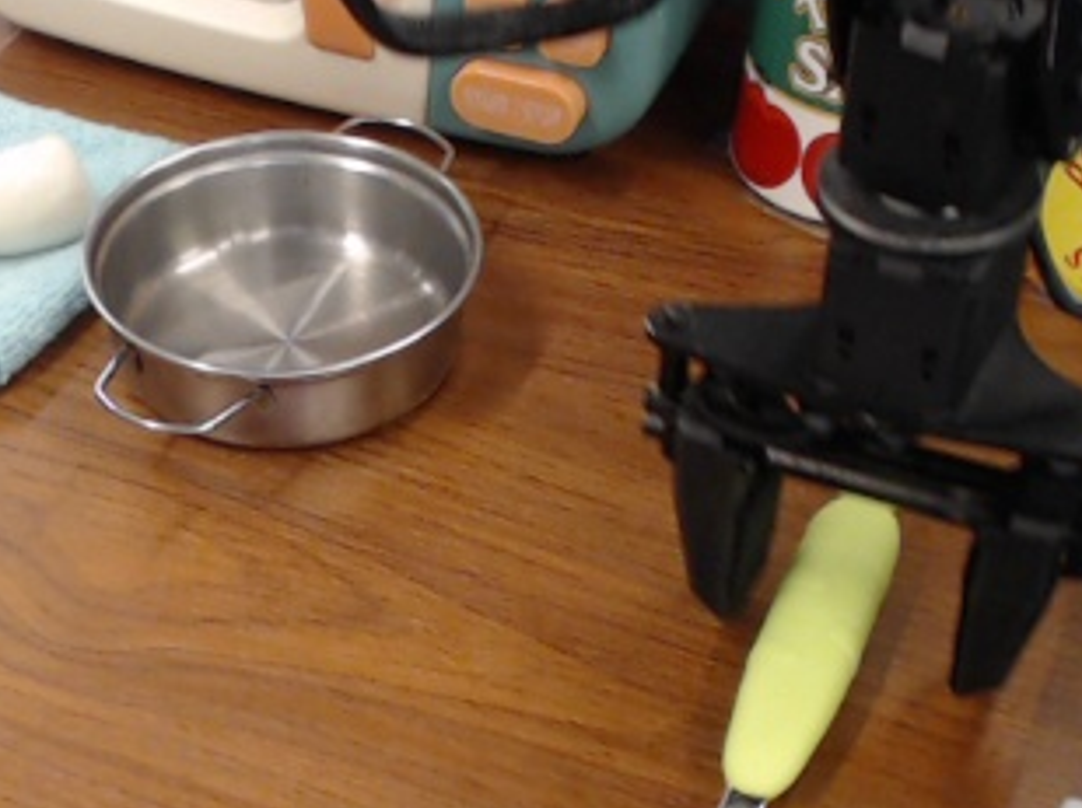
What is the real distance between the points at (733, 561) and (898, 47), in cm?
12.4
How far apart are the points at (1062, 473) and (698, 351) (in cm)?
7.4
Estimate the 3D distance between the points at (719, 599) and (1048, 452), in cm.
8.3
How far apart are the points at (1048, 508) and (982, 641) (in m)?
0.035
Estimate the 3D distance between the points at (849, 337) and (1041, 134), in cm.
5.5
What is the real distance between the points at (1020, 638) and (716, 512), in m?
0.066
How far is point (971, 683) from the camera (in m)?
0.441
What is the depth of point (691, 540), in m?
0.451
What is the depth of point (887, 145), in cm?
37.3
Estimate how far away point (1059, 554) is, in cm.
40.9
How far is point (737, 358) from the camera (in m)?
0.423
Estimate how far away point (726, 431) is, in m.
0.430
